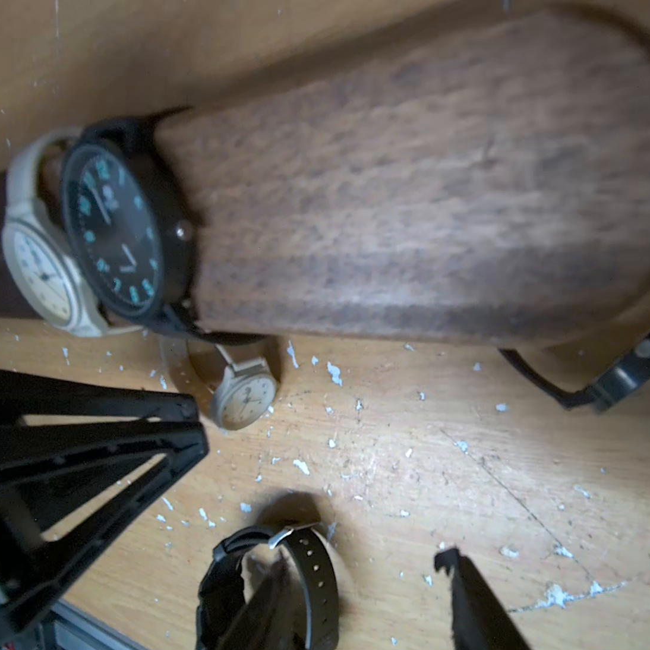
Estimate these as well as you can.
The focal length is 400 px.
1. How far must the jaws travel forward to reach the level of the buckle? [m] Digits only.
0.063
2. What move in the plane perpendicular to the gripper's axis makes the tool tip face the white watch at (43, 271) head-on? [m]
0.095 to the left, then 0.056 up
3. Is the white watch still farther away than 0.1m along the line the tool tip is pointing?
No.
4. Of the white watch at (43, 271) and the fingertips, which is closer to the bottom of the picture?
The fingertips.
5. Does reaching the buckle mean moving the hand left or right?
left
